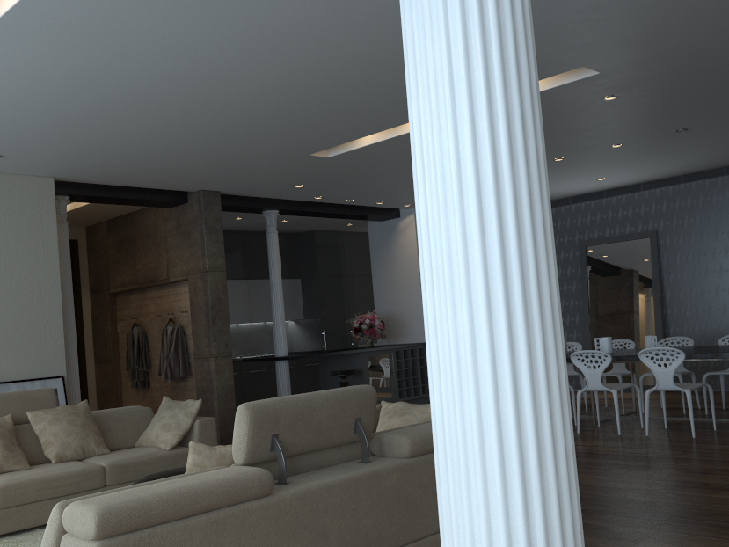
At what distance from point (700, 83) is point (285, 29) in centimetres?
375

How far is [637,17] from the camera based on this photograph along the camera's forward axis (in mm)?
4913

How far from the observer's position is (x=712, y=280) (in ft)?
35.1

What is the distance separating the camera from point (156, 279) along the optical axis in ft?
32.4

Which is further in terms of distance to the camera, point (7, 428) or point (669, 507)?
point (7, 428)

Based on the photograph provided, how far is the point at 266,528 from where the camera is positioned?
2.96m

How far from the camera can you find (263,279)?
13.1 meters

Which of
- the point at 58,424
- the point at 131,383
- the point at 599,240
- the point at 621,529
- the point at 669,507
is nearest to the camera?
the point at 621,529

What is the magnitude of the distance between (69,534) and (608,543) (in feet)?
8.93

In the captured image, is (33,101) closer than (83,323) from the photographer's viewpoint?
Yes

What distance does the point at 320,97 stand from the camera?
598cm

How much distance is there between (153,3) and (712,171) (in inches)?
352

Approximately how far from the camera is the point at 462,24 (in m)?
0.94

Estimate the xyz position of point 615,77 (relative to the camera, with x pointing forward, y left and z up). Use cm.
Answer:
(614, -194, 151)

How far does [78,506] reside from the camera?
8.52 feet

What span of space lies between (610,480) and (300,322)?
875 cm

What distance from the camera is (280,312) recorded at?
408 inches

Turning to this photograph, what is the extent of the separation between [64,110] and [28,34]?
144 cm

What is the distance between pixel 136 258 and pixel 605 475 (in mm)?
6743

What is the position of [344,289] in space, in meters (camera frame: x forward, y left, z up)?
(13.89, 0.36, -0.29)

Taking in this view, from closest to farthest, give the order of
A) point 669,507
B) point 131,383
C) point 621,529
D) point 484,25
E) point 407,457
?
1. point 484,25
2. point 407,457
3. point 621,529
4. point 669,507
5. point 131,383

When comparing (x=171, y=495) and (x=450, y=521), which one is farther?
(x=171, y=495)

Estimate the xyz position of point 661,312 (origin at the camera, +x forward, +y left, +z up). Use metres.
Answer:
(11.05, -4.18, -0.55)
